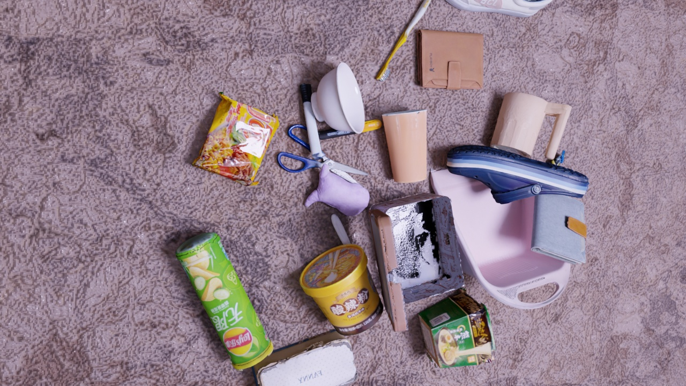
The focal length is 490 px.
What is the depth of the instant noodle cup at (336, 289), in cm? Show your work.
Edges: (324, 251), (364, 331)
Actual span across the line of sight ≈ 15.0 cm
Apparent span = √((364 - 324)² + (331 - 251)²) = 89 px
Distance from the camera = focal length × actual span / apparent span = 490 × 15.0 / 89 = 82.6 cm
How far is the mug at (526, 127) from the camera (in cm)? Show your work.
Edges: (497, 116), (562, 135)
Actual span across the line of sight ≈ 12.7 cm
Apparent span = √((562 - 497)² + (135 - 116)²) = 68 px
Distance from the camera = focal length × actual span / apparent span = 490 × 12.7 / 68 = 91.5 cm
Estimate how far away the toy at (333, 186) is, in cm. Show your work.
Edges: (318, 182), (367, 205)
Actual span across the line of sight ≈ 9.5 cm
Apparent span = √((367 - 318)² + (205 - 182)²) = 54 px
Distance from the camera = focal length × actual span / apparent span = 490 × 9.5 / 54 = 86.2 cm
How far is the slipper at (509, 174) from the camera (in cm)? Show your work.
Edges: (447, 154), (585, 193)
Actual span across the line of sight ≈ 26.3 cm
Apparent span = √((585 - 447)² + (193 - 154)²) = 143 px
Distance from the camera = focal length × actual span / apparent span = 490 × 26.3 / 143 = 90.1 cm
